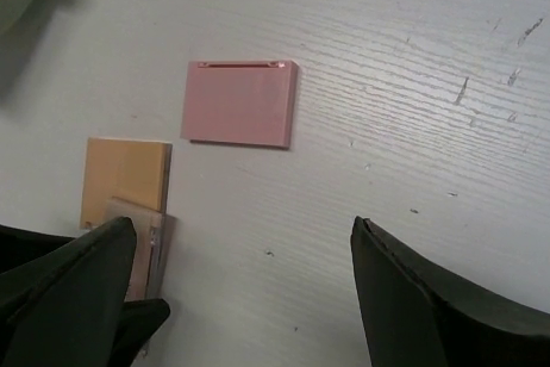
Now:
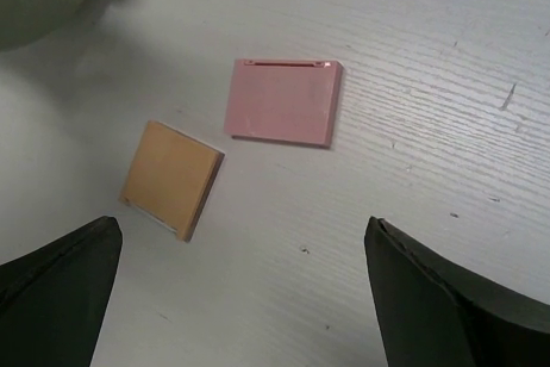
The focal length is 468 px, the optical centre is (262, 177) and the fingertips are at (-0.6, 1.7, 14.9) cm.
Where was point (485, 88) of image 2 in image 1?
[438, 83]
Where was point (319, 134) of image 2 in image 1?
[278, 135]
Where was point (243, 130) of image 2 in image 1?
[201, 134]
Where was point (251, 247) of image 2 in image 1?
[216, 252]
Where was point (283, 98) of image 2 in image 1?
[239, 100]
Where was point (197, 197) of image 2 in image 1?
[156, 202]
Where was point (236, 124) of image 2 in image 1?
[193, 128]
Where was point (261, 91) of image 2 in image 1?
[217, 93]
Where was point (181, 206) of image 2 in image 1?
[142, 214]
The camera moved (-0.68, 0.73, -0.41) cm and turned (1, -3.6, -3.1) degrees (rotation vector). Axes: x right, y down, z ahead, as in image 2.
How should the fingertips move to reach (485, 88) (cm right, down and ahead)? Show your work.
Same point in image 1: (438, 83)
Lens distortion: small
Corrected for the turn = (438, 83) rotated by (-1, 3.6, 3.1) degrees = (477, 100)
Disparity in y = 100 - 88 = 12 px
Pixels from centre = 100 - 177 = -77 px
Depth = (focal length · move down - pixels from centre · move ahead) / disparity = (468 · 0.73 - (-77) · (-0.41)) / 12 = (341.64 - 31.57) / 12 = 310.07 / 12 = 25.8 cm
Right of the camera = (x - centre x) · depth / focal length = (485 - 262) · 25.8 / 468 = 12.3 cm
Down from the camera = (y - centre y) · depth / focal length = (88 - 177) · 25.8 / 468 = -4.9 cm
From the fingertips = (right, down, depth) - fingertips = (12.3, -4.9, 25.8) - (-0.6, 1.7, 14.9) = (12.9, -6.6, 10.9) cm
Between the fingers? no
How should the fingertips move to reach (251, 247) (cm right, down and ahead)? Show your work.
Same point in image 1: (216, 252)
Lens distortion: small, but the shift is too small to rely on once the turn is undone
Estimated depth ≈ 30.6 cm
Right of the camera = (x - centre x) · depth / focal length = (251 - 262) · 30.6 / 468 = -0.7 cm
Down from the camera = (y - centre y) · depth / focal length = (247 - 177) · 30.6 / 468 = 4.6 cm
From the fingertips = (right, down, depth) - fingertips = (-0.7, 4.6, 30.6) - (-0.6, 1.7, 14.9) = (-0.1, 2.9, 15.7) cm
Between the fingers? no
